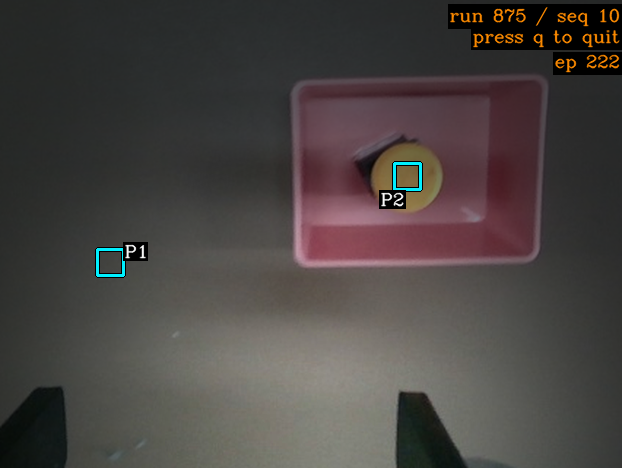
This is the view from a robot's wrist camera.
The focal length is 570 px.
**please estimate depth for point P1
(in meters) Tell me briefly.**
0.407 m, roughly.

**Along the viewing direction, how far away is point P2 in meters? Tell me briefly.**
Looks like 0.318 m.

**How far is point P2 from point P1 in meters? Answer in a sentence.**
It's about 0.226 m.

